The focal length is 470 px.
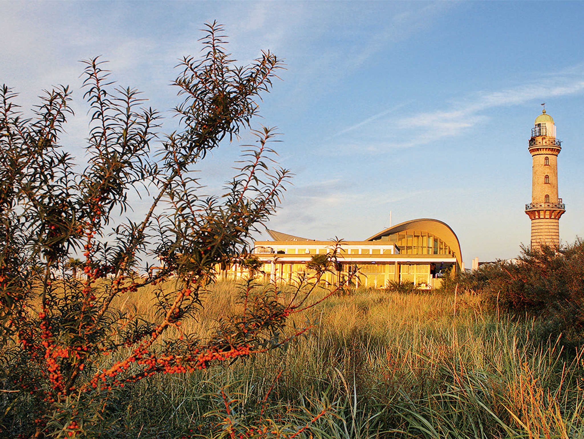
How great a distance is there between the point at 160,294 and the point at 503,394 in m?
2.72

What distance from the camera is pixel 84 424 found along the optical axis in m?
2.05

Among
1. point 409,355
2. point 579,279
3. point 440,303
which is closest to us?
point 409,355

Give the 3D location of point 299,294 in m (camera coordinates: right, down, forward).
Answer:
(0.17, 1.75, 11.04)

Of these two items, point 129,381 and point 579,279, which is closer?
point 129,381

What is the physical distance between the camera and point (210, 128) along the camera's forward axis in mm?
2619

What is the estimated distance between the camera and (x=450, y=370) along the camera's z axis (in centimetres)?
434

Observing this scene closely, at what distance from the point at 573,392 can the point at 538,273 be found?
6707 mm

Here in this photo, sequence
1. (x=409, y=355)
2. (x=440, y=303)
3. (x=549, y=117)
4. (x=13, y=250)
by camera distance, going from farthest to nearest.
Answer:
(x=549, y=117) → (x=440, y=303) → (x=409, y=355) → (x=13, y=250)

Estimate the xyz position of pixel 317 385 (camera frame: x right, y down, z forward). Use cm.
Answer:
(23, 150, 428)

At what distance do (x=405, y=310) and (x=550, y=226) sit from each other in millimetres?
44004

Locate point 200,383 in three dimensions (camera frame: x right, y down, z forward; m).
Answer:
(-0.79, 1.42, 4.09)

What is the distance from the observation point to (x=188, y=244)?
2184 millimetres

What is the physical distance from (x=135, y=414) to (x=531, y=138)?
177ft

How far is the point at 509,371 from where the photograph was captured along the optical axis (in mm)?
4301

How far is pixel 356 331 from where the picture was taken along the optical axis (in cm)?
716

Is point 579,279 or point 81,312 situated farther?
point 579,279

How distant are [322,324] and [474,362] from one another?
3167mm

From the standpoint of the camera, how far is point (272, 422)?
2389 mm

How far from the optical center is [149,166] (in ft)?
8.14

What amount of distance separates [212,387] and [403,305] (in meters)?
8.51

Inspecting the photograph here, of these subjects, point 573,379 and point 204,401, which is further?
point 573,379

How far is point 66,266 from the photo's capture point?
2.43 metres
